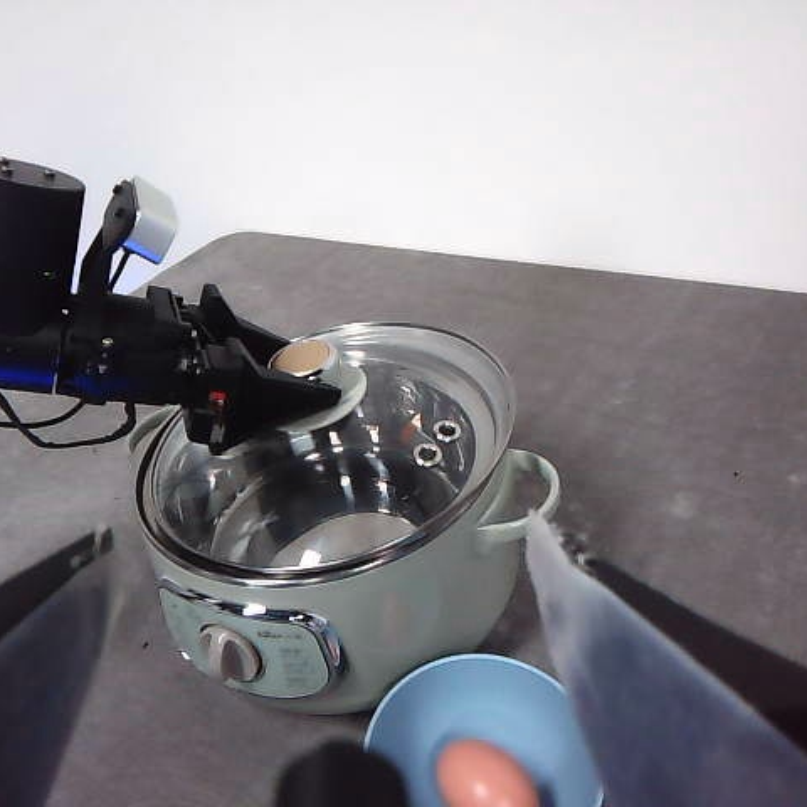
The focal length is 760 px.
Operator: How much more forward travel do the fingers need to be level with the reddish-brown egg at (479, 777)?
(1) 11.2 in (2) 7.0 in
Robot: (2)
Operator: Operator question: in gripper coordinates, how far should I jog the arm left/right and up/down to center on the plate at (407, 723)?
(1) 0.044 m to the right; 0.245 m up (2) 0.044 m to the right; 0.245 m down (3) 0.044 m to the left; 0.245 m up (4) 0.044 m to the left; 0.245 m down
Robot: (2)
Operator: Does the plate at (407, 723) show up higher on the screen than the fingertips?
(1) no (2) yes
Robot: (1)
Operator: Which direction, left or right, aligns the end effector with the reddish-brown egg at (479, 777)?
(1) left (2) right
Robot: (2)
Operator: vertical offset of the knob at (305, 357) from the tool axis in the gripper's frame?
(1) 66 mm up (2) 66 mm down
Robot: (2)
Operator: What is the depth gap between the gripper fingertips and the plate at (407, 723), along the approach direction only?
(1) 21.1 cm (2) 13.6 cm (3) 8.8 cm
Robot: (1)
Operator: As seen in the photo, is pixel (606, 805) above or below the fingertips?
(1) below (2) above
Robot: (1)
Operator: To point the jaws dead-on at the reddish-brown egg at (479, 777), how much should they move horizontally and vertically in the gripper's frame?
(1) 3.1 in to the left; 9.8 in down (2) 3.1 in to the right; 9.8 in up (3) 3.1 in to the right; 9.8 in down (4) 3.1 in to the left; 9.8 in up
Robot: (3)
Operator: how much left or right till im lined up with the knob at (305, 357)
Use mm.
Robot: 14 mm to the left
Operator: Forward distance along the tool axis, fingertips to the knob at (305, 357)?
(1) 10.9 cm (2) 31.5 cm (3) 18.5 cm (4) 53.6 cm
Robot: (2)
